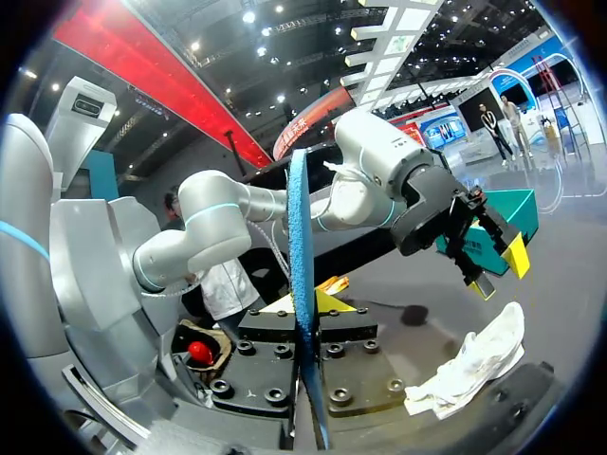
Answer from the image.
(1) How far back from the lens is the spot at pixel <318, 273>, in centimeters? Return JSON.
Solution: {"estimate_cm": 267.4}
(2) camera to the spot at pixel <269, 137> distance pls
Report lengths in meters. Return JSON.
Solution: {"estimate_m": 7.198}
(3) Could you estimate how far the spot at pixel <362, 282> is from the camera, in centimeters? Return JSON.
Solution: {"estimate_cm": 81.3}
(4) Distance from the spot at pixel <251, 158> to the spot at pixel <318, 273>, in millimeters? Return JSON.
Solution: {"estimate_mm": 5635}
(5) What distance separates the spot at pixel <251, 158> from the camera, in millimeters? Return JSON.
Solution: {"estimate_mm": 6969}
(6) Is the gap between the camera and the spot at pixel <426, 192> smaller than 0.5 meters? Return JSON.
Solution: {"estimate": true}
